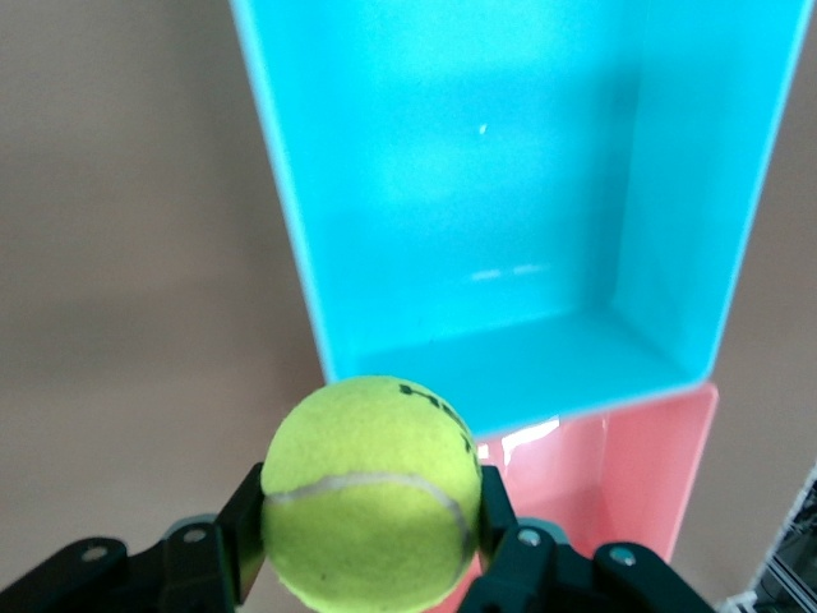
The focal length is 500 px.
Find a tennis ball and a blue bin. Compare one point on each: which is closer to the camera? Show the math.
Tennis ball: pixel (373, 475), depth ≈ 11.9 cm
Blue bin: pixel (520, 181), depth ≈ 34.5 cm
Comparison: 11.9 < 34.5
Closer to the camera: tennis ball
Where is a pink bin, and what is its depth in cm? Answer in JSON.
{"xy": [608, 475], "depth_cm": 50.9}
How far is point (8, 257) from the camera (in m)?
0.298
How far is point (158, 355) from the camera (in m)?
0.352
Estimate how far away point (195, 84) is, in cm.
27.5
